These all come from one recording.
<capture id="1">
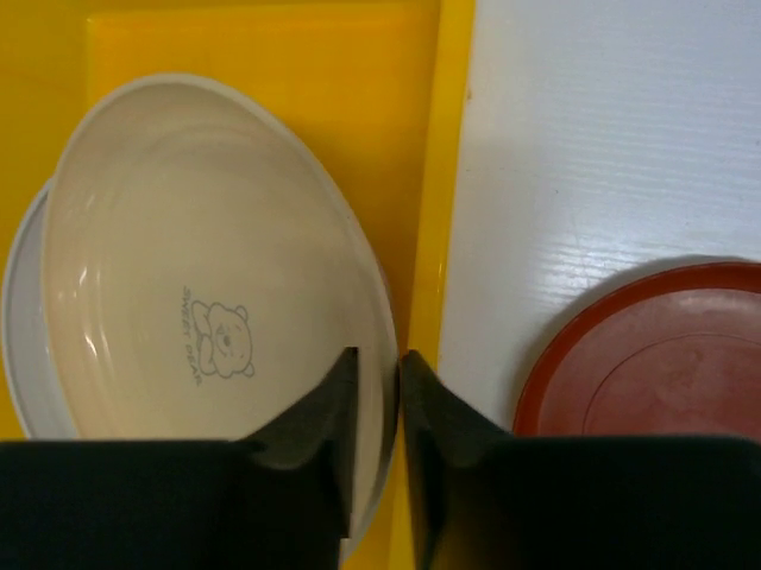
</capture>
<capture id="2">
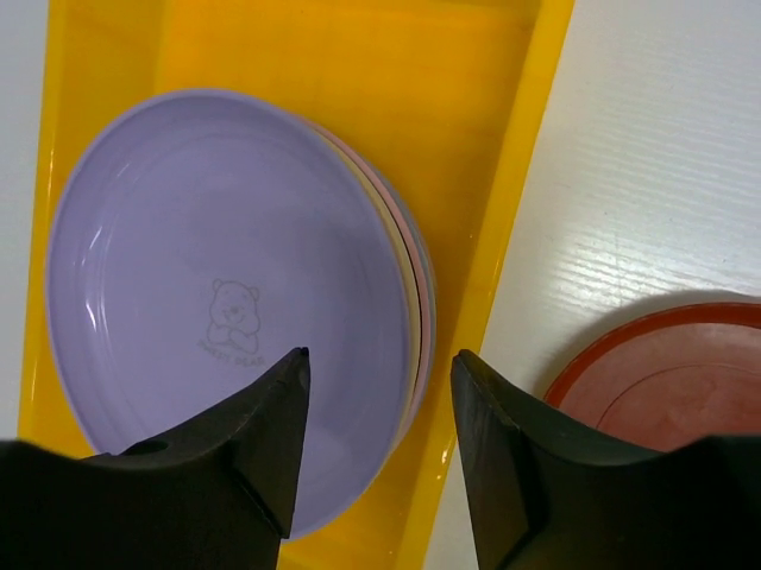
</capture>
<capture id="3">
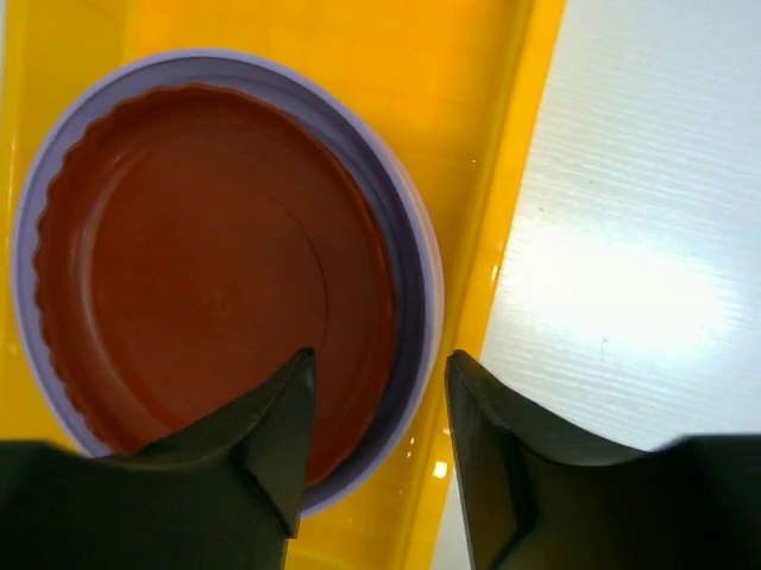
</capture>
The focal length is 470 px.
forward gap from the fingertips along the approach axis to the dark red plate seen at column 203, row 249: 7 centimetres.
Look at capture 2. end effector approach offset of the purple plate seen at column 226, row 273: 8 centimetres.
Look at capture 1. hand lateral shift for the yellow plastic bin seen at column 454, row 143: Right 3 centimetres.
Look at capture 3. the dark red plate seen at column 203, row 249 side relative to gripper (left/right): Left.
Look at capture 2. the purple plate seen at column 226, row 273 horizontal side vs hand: Left.
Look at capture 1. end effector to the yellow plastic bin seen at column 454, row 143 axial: 7 centimetres.
